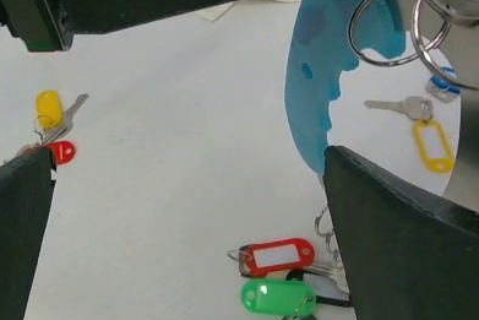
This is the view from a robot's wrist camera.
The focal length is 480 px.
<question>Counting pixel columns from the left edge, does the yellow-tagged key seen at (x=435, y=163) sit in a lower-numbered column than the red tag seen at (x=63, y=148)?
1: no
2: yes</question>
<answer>1: no</answer>
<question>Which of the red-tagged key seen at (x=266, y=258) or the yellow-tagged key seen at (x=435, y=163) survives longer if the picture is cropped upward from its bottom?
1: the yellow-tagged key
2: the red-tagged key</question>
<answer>1: the yellow-tagged key</answer>
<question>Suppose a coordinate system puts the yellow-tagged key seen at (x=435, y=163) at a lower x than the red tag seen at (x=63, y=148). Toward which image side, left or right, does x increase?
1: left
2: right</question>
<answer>1: left</answer>
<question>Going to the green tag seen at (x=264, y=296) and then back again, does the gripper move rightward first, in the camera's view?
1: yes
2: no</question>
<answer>1: yes</answer>
